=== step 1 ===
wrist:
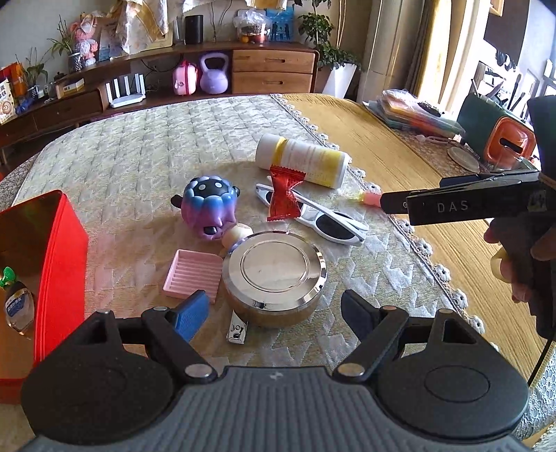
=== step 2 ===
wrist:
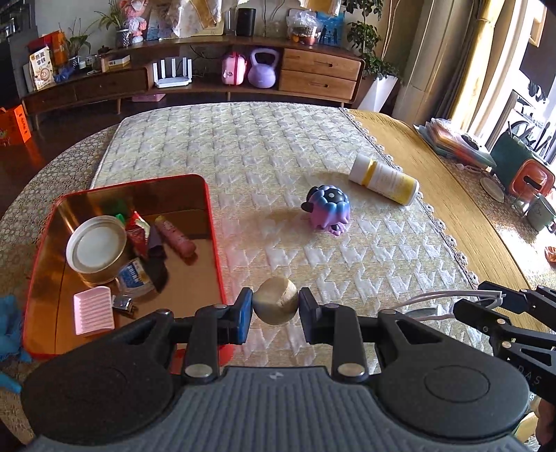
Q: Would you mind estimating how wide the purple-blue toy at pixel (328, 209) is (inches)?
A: 2
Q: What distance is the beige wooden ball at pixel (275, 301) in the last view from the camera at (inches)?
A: 5
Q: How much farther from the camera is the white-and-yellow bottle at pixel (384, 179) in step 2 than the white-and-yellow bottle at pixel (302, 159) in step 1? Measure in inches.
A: 3
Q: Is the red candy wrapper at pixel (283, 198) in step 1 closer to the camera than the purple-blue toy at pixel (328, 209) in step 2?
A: yes
